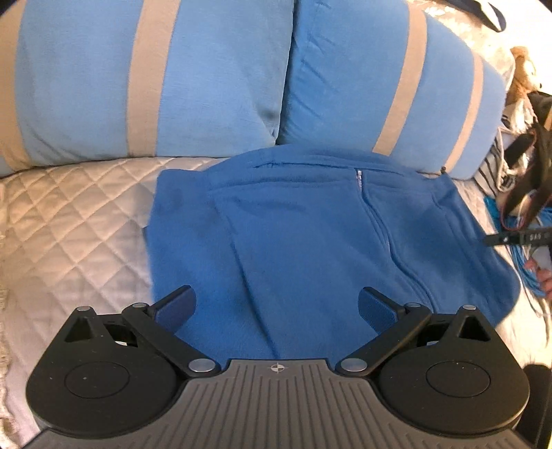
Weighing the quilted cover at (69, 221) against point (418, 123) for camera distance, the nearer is the quilted cover at (69, 221).
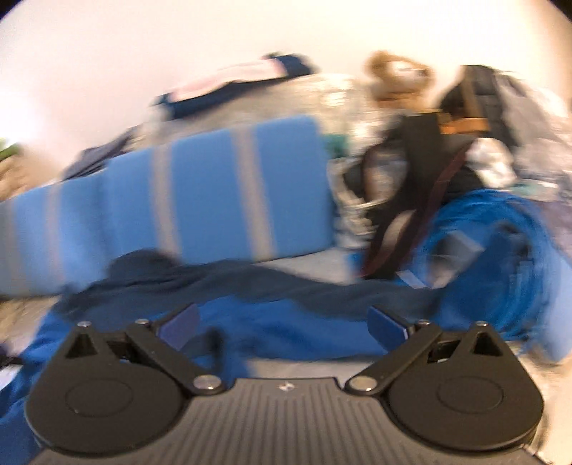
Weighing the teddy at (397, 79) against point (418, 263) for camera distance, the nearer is point (418, 263).
